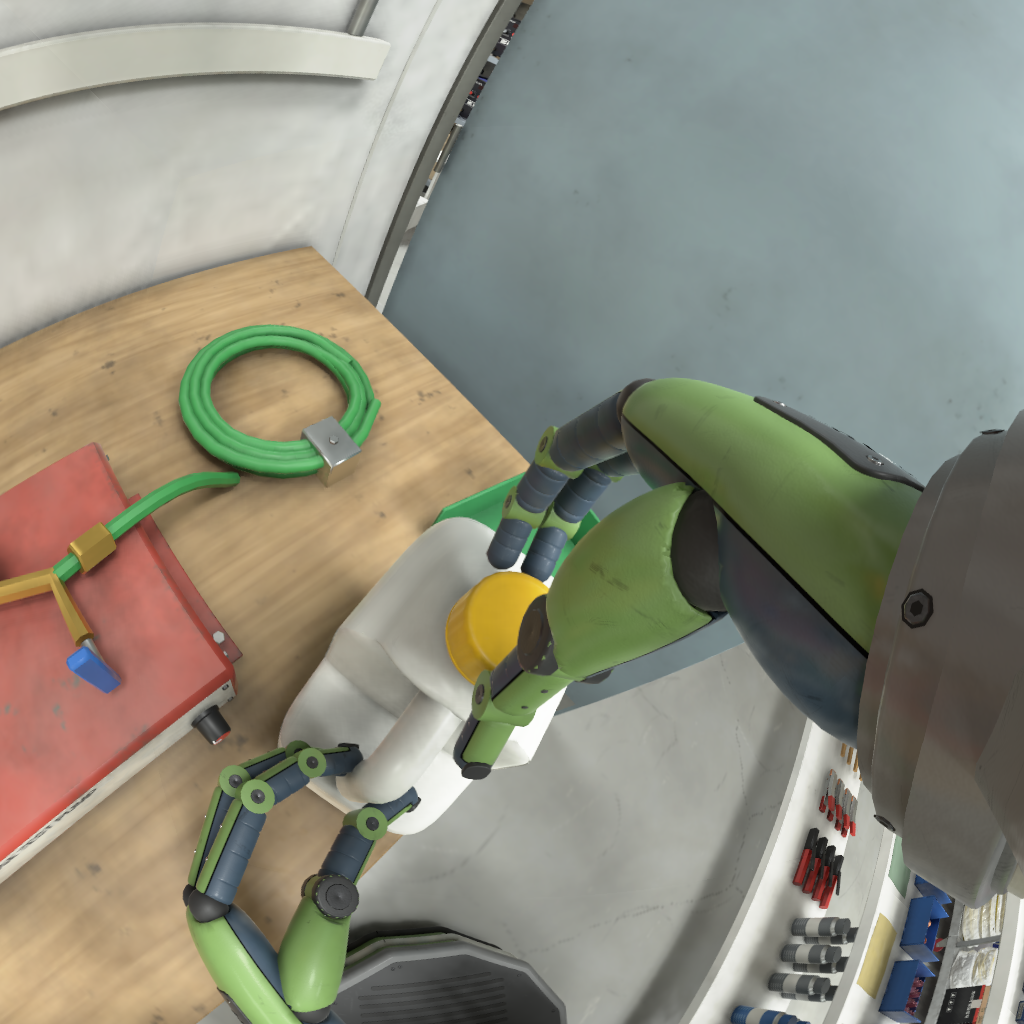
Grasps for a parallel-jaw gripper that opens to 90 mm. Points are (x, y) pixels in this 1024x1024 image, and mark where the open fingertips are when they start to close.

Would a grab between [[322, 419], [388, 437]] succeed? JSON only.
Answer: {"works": true}

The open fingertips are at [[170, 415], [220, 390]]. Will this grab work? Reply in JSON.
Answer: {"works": false, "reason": "slips"}

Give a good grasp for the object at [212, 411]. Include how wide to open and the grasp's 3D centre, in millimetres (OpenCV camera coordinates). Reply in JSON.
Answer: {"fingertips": [[336, 410], [384, 417]], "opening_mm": 58, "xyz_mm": [-175, -114, 544]}

